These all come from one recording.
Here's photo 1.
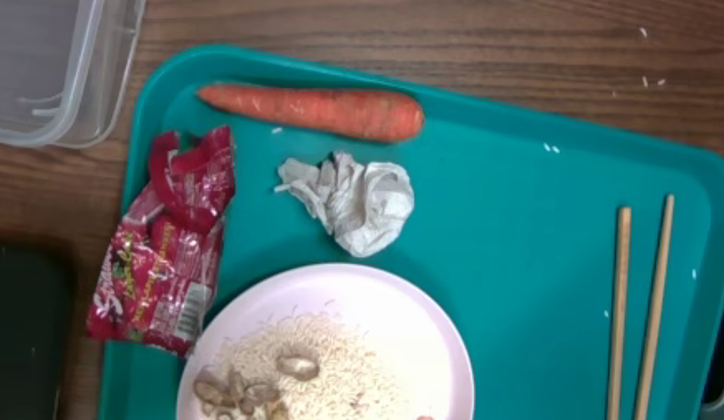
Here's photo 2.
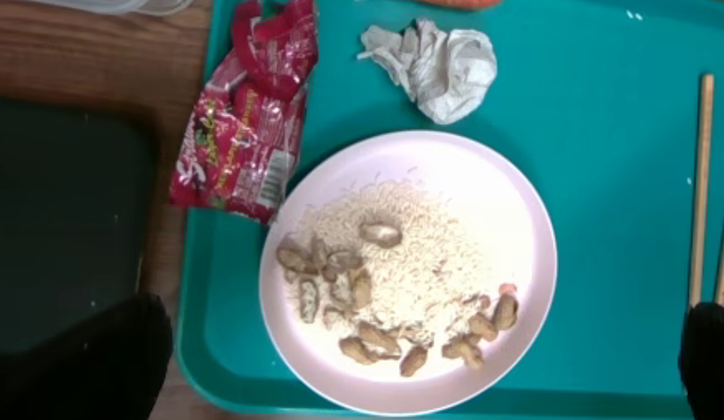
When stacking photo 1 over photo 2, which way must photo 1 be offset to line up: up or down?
up
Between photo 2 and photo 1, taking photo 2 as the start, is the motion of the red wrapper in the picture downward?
yes
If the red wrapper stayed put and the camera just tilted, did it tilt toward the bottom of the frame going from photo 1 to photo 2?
yes
